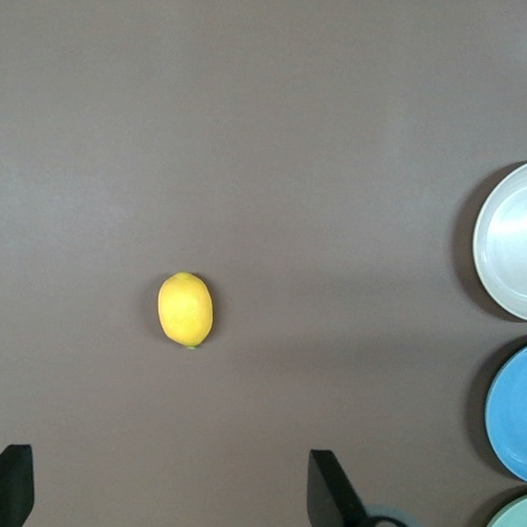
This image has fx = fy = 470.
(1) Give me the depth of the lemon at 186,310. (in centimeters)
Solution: 52.2 cm or so.
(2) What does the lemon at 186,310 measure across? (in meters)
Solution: Somewhere near 0.063 m.
